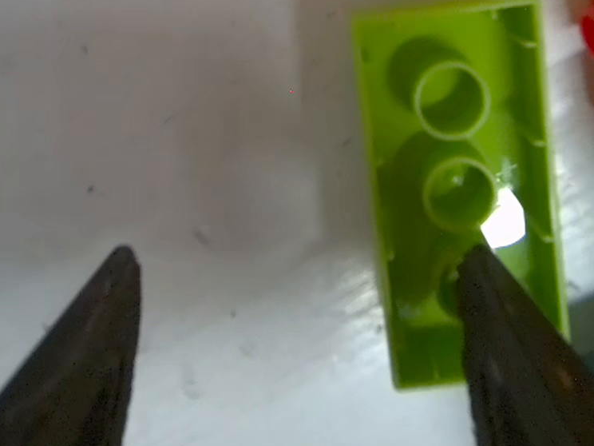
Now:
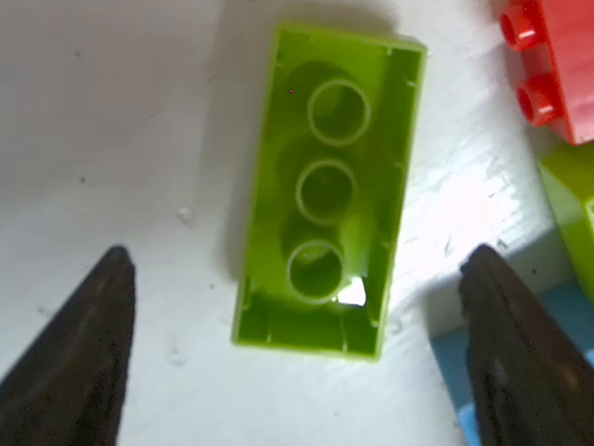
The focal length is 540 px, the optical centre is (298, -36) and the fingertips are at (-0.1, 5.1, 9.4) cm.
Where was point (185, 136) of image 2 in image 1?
[211, 145]
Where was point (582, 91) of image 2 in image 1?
out of view
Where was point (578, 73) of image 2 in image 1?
out of view
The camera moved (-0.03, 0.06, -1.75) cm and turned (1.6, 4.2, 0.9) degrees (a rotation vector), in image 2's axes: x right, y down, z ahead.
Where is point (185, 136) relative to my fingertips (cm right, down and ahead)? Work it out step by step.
Match in image 1: (211, 145)
Lens distortion: small
Corrected for the turn = (211, 145) rotated by (-1.6, -4.2, -0.9) degrees = (172, 166)
Shift in y = 166 - 136 = 30 px
Pixels from centre = 166 - (-36) = 202 px
Depth = (focal length * move down - pixels from centre * move ahead) / shift = (540 * 0.06 - 202 * (-1.75)) / 30 = (32.4 - (-353.5)) / 30 = 385.9 / 30 = 12.9 cm
Right of the camera ~ -2.7 cm
Down from the camera ~ 3.8 cm
Offset = (right, down, depth) - fingertips = (-2.7, 3.8, 12.9) - (-0.1, 5.1, 9.4) = (-2.6, -1.3, 3.5) cm
Would closing now pinch that exact spot? no
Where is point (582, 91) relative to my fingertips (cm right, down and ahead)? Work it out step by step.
Match in image 1: out of view, so can't triangulate
Depth by eye ~ 11.1 cm
Right of the camera ~ 5.8 cm
Down from the camera ~ 2.4 cm
Offset = (right, down, depth) - fingertips = (5.8, 2.4, 11.1) - (-0.1, 5.1, 9.4) = (5.9, -2.7, 1.7) cm
Would closing now pinch that exact spot? no
